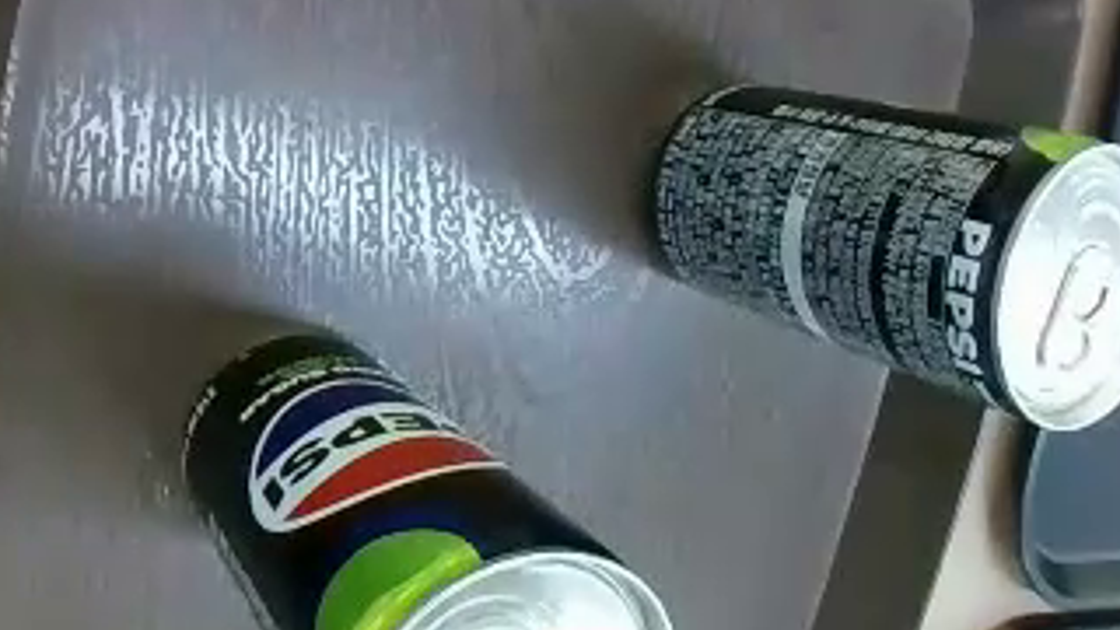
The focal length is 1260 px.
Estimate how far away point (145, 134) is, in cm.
24.3
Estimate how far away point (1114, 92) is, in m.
0.363
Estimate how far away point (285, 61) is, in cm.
25.0
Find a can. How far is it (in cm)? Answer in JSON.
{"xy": [981, 257], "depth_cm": 19.8}
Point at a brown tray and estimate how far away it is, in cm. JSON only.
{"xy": [320, 22], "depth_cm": 25.1}
